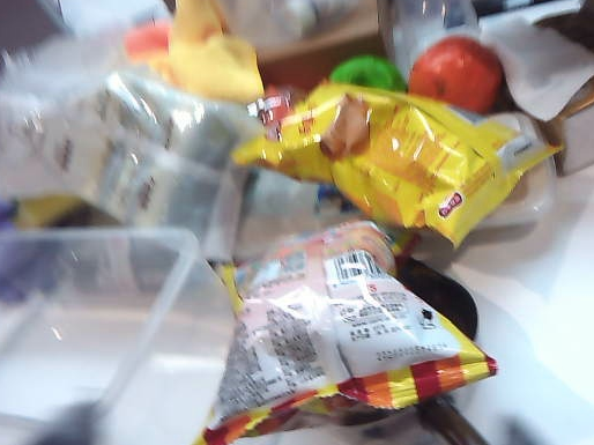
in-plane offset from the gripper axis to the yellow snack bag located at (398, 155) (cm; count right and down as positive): (3.7, 6.4)
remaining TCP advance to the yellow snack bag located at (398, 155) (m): 0.245
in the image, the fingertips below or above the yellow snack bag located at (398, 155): below
